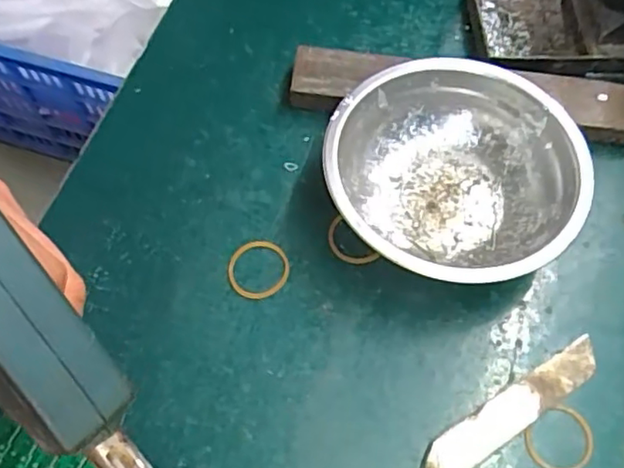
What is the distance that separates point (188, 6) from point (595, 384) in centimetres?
32.2

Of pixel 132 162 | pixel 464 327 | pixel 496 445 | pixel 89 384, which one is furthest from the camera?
pixel 132 162

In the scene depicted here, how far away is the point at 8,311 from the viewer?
0.578ft

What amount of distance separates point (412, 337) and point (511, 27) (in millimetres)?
213

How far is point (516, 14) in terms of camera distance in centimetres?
39.2

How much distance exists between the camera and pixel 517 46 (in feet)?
1.24

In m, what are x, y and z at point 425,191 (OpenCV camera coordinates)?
(0.062, -0.024, 0.337)

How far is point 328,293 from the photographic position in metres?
0.31

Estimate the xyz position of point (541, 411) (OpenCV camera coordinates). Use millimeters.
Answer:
(107, 83, 285)

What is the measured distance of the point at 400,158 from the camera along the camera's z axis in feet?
1.14

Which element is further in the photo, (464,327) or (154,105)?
(154,105)

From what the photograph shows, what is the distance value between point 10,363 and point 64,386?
16mm

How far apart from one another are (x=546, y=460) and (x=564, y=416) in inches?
0.88

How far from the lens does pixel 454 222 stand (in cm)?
32.8

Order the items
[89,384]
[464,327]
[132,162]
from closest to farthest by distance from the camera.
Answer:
[89,384], [464,327], [132,162]

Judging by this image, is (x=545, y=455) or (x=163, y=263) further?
(x=163, y=263)

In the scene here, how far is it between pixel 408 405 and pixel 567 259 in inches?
4.55

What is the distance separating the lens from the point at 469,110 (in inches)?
13.46

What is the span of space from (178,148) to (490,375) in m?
0.21

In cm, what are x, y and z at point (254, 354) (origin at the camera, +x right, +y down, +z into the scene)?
(-2.8, 5.8, 29.8)

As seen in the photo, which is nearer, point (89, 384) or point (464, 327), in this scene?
point (89, 384)

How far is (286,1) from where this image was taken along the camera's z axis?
405mm

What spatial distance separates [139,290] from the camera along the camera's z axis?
1.027ft
